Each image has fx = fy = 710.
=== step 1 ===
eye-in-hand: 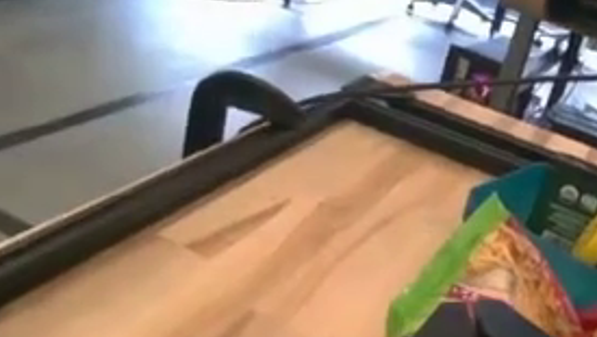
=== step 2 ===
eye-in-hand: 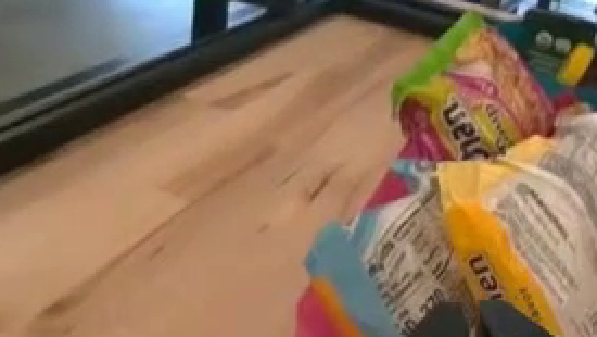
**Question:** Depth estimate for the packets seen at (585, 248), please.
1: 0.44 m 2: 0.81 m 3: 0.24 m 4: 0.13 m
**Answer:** 3: 0.24 m

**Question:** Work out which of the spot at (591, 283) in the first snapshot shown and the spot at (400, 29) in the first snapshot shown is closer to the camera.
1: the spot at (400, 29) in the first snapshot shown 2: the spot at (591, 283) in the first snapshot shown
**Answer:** 2: the spot at (591, 283) in the first snapshot shown

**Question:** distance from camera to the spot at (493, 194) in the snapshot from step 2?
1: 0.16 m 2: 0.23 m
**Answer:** 2: 0.23 m

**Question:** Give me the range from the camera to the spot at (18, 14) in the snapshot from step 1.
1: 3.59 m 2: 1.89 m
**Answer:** 1: 3.59 m

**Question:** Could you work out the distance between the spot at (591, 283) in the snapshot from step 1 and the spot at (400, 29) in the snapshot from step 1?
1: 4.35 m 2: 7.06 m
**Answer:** 1: 4.35 m

